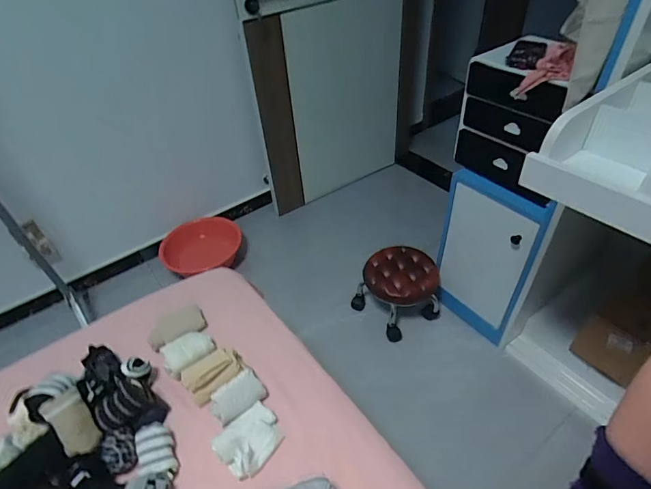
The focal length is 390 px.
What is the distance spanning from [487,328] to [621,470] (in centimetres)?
116.7

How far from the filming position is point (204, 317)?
0.89 meters

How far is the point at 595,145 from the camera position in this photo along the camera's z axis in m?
0.70

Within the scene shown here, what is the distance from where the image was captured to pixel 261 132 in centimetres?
204.7

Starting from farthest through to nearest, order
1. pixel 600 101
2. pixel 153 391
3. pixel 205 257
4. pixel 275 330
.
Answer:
1. pixel 205 257
2. pixel 275 330
3. pixel 153 391
4. pixel 600 101

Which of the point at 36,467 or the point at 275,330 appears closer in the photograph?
the point at 36,467

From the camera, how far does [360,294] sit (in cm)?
162.3

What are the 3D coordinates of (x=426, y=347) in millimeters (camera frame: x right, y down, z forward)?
(378, 385, 1471)

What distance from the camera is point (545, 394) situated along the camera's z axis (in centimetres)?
129.3

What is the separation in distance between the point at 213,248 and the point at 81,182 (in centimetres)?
82.6

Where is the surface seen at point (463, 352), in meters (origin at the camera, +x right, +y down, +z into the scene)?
(0.506, 0.396, 1.444)

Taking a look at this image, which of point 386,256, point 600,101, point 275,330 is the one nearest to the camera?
point 600,101

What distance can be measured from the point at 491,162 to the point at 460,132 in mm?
128

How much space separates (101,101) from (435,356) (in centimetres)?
176.2

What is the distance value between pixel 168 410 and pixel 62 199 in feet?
5.71

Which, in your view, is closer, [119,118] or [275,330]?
[275,330]

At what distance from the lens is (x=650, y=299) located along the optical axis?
3.912 ft

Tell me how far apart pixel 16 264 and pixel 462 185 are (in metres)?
1.74

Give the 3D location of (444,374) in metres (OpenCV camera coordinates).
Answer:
(0.422, 0.461, 1.401)

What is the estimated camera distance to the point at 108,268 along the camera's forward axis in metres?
1.82

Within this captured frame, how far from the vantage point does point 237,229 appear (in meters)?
2.01

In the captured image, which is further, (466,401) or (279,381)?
(466,401)

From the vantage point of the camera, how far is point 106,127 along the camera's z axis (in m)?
1.84
